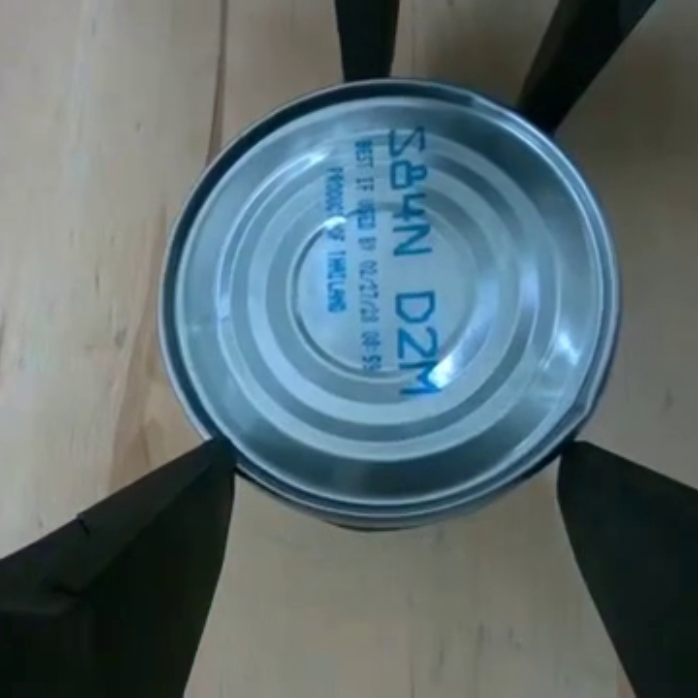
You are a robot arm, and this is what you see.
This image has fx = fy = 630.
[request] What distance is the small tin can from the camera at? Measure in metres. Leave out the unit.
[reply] 0.097
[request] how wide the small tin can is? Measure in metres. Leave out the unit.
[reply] 0.072
